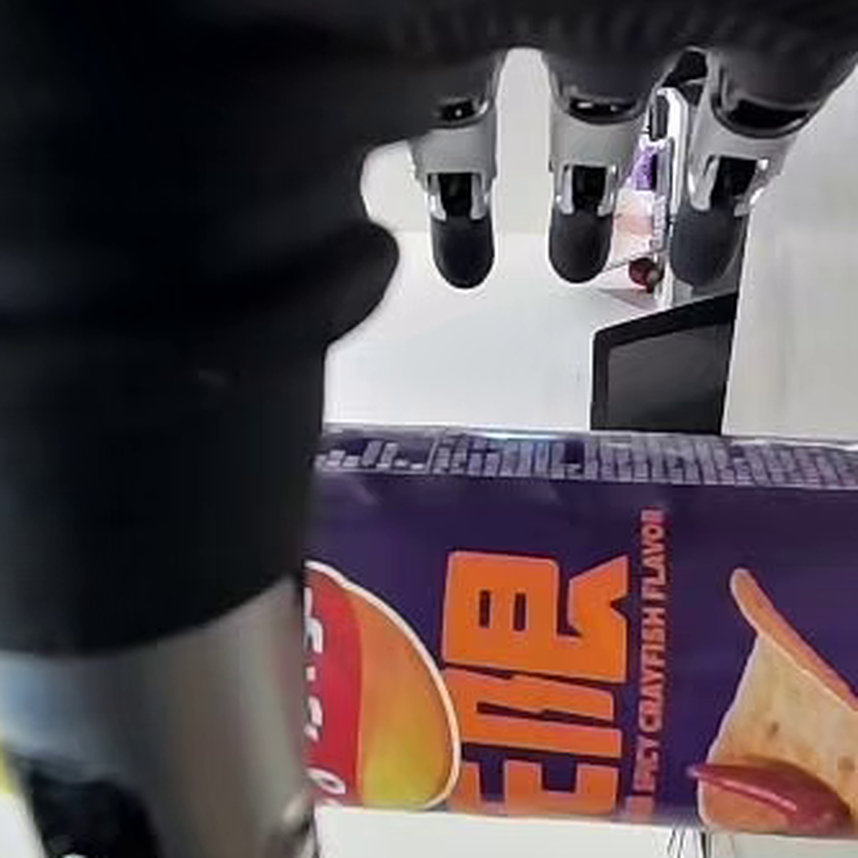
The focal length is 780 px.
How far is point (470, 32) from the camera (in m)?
0.06
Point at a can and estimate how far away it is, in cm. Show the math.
Pixel: (823, 640)
Endpoints: (804, 836), (818, 445)
Apparent span = √((818 - 804)² + (836 - 445)²) = 391 px
Actual span ≈ 4.9 cm
Depth = focal length · actual span / apparent span = 780 · 4.9 / 391 = 9.8 cm
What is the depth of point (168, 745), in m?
0.06
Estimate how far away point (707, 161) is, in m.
0.16
